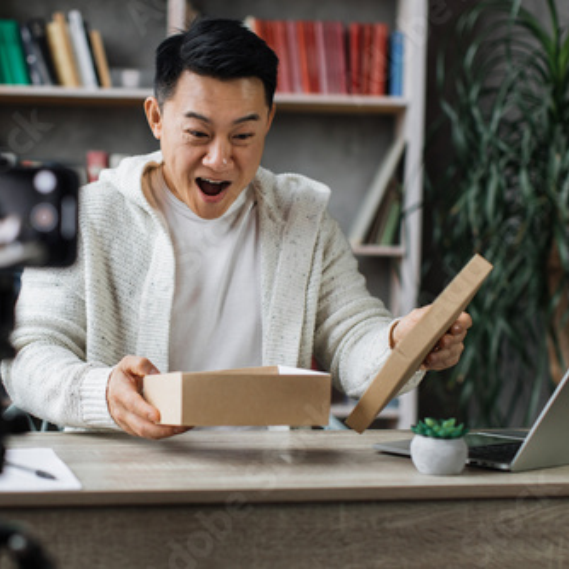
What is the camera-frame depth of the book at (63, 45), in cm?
273.4
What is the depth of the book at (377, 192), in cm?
288.7
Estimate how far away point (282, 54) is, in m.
2.832
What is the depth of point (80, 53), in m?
2.756
